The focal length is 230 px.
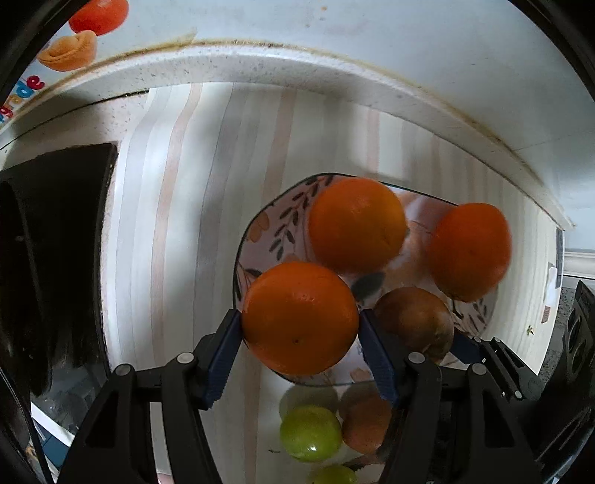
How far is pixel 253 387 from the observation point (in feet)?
0.558

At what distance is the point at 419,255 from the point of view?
18.6 cm

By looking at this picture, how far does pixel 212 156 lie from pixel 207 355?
14.4 centimetres

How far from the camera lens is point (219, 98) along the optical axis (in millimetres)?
155

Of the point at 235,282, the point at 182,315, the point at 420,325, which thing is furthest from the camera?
the point at 182,315

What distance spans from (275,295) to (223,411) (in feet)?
0.513

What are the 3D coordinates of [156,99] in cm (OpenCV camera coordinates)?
(-13.1, -14.0, 14.3)

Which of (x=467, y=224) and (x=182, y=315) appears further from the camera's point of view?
(x=182, y=315)

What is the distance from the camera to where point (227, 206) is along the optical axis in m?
0.162

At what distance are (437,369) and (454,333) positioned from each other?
100 mm

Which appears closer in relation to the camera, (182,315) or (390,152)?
(182,315)

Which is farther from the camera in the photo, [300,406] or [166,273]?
[300,406]

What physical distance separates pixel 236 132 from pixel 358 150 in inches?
4.09

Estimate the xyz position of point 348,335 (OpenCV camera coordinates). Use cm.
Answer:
(2.4, 4.0, 10.2)

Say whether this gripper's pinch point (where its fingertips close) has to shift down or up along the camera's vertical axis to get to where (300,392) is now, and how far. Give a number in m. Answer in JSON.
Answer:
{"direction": "down", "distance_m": 0.091}

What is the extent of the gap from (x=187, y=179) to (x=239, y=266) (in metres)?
0.083

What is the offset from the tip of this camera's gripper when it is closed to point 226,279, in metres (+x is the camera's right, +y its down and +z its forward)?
(-0.054, -0.014, 0.033)

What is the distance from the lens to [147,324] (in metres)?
0.152

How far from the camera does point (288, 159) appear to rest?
168 millimetres

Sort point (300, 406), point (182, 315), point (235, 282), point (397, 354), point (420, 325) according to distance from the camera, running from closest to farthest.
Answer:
point (397, 354) → point (420, 325) → point (235, 282) → point (182, 315) → point (300, 406)

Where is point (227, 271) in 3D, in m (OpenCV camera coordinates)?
(-0.054, 0.014, 0.164)

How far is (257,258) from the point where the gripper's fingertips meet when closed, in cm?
4.5

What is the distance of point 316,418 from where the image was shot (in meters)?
0.148

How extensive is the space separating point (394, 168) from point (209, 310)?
20.0 cm

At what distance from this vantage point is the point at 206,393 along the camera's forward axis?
63mm

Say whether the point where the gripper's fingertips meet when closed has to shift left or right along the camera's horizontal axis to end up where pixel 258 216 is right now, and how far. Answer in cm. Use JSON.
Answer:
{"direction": "left", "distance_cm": 2.5}

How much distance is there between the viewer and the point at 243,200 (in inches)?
6.45
